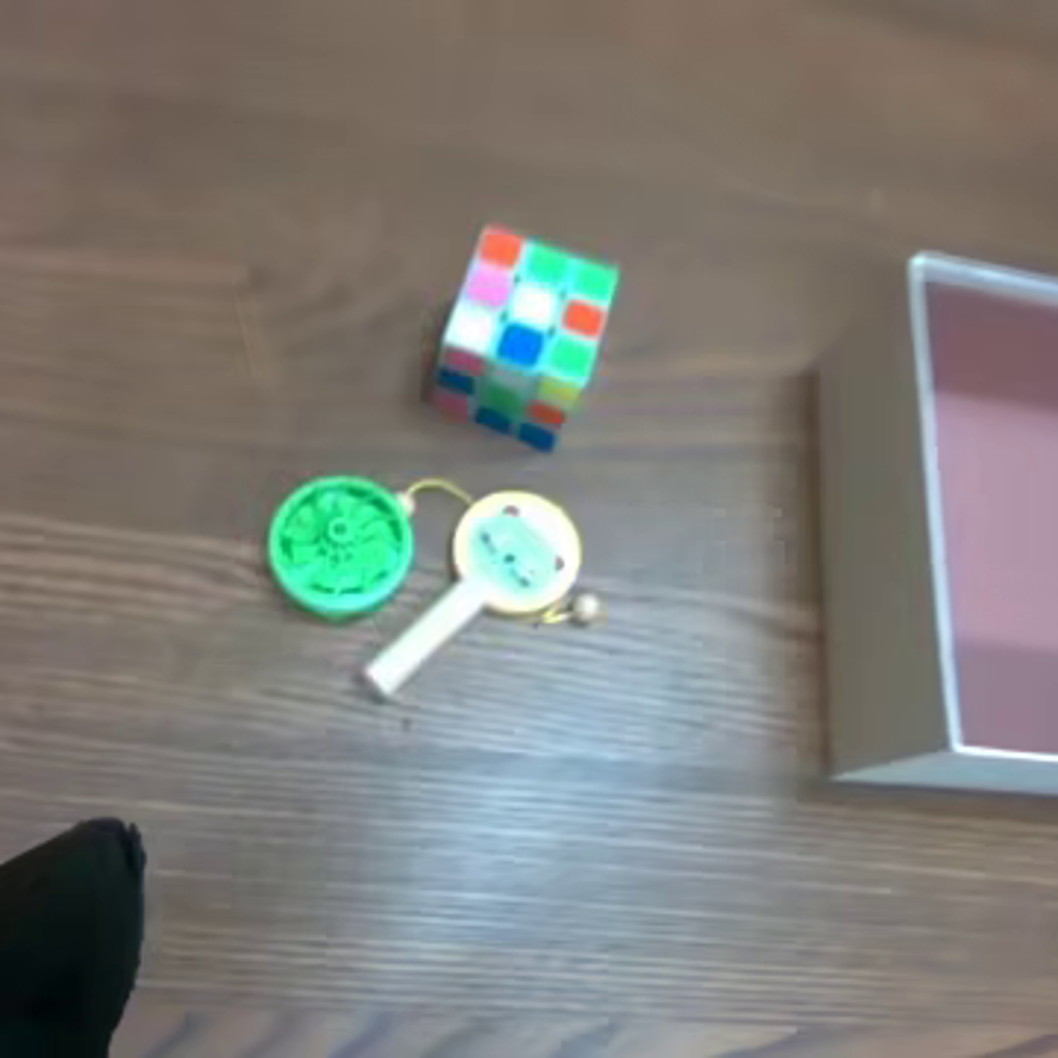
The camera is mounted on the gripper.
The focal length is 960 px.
Judging by the image, how wide do you think the colourful puzzle cube is?
1: 7.7 inches
2: 4.1 inches
3: 2.2 inches
4: 1.2 inches
3
How far apart are the green round toy at (345,527) and the colourful puzzle cube at (527,321) in real space, point to point?
1: 5.9 inches
2: 4.0 inches
3: 2.8 inches
4: 1.9 inches
2
Quick check: the green round toy wider than 1 inch?
1: No
2: Yes
2
